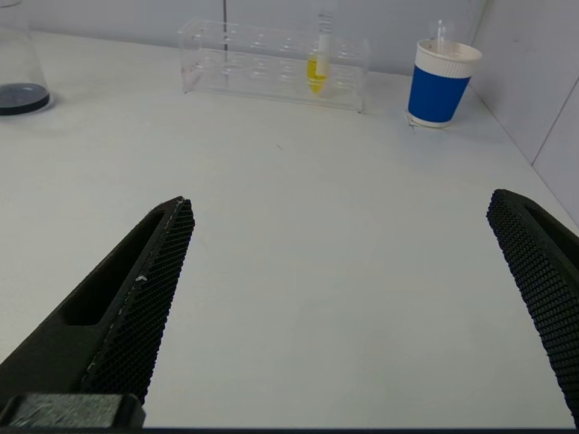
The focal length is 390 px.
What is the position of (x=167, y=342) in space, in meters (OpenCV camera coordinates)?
(-0.072, 0.075, 0.237)

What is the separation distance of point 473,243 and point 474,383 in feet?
0.441

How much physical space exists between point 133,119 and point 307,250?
273 mm

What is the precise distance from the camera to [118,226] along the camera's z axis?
0.313m

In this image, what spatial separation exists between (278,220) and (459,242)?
0.155 m

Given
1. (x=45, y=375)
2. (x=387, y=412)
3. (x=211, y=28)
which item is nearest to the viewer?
(x=45, y=375)

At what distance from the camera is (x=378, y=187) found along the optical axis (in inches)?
15.04

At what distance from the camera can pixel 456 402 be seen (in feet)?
0.710

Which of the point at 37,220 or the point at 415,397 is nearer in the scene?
the point at 415,397

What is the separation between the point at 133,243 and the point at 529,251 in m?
0.104

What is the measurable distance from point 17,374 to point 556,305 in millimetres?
110

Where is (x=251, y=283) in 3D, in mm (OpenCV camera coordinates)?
(-26, 47, 276)

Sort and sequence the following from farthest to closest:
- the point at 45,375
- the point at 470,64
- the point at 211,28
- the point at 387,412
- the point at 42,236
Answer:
the point at 211,28 > the point at 470,64 > the point at 42,236 > the point at 387,412 > the point at 45,375

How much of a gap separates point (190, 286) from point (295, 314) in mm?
75

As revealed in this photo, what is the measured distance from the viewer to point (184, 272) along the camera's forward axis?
0.920 feet

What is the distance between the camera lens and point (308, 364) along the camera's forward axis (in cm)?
23.1

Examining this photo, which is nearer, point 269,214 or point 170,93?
point 269,214

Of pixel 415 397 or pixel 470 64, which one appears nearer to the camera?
pixel 415 397

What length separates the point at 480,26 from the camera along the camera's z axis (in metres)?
0.614

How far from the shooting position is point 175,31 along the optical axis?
65.8 cm

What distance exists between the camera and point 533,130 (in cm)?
44.6

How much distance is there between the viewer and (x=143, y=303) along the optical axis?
0.094m

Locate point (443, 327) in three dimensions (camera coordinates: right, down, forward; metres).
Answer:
(0.104, 0.074, 0.258)
